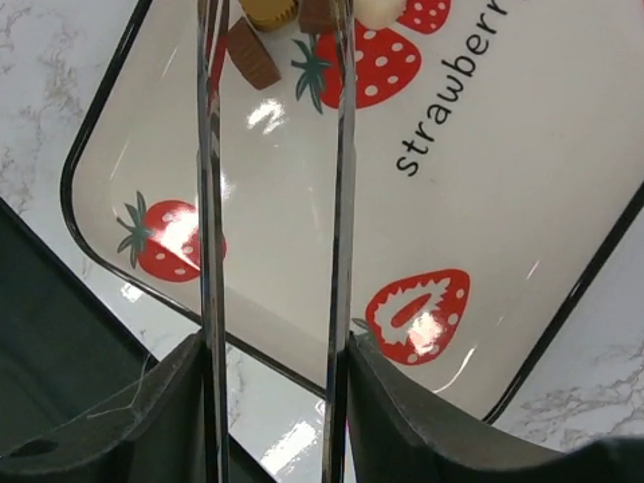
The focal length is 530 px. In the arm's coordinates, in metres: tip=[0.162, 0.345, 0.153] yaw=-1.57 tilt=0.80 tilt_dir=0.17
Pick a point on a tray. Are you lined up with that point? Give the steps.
Tray: pixel (523, 116)
Where the gripper would land, going straight down: (320, 293)
Offset right in the image ≈ 0.102 m
Offset up in the image ≈ 0.089 m
Image right, in the arm's axes = (cos(yaw), sin(yaw)) = (cos(-1.57), sin(-1.57)) = (0.001, -1.000)
Image up, in the arm's axes = (-sin(yaw), cos(yaw)) = (1.000, 0.001)
Move = offset right · image right + offset up · image up = 0.102 · (0.001, -1.000) + 0.089 · (1.000, 0.001) = (0.089, -0.102) m
New position = tip + move = (0.162, 0.345) + (0.089, -0.102) = (0.251, 0.243) m
Distance to move = √(0.089² + (-0.102)²) = 0.135 m
Lined up (within 0.02 m)? 0.135 ≥ 0.02, so no
